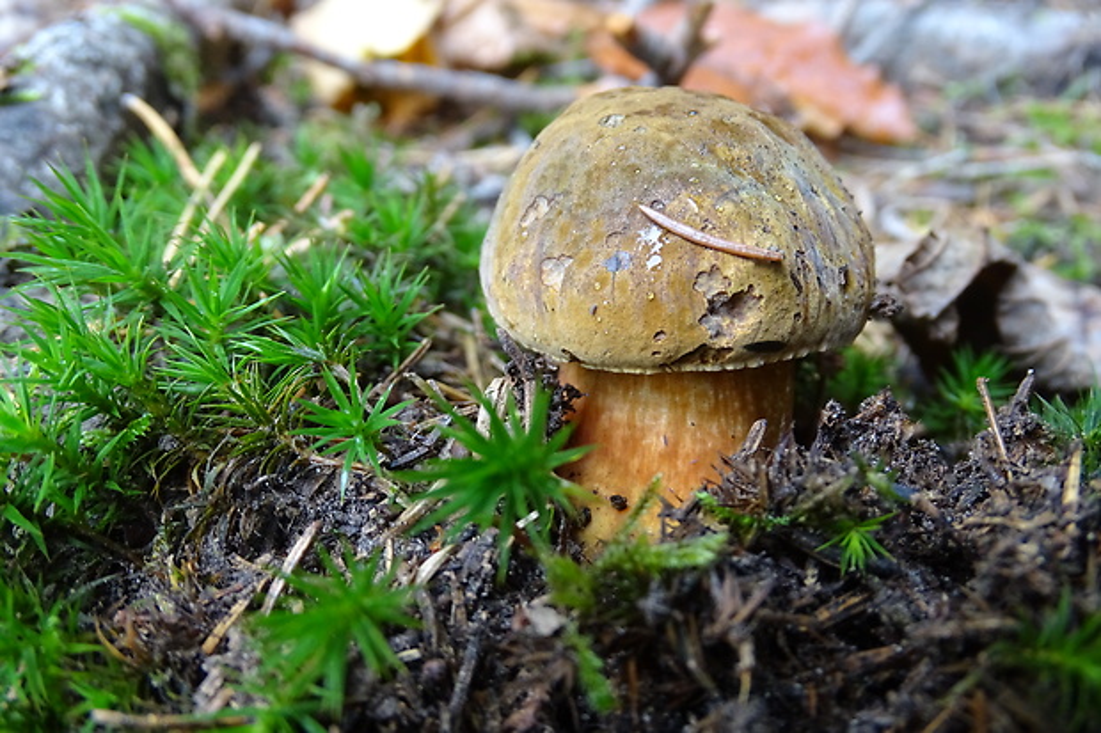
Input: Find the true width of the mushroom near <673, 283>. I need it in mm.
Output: 50 mm
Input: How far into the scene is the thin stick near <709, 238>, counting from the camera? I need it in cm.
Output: 12.6 cm
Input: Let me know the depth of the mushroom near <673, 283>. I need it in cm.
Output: 12.5 cm
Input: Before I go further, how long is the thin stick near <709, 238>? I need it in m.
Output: 0.019 m
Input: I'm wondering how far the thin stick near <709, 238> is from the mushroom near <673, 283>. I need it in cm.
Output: 0.7 cm
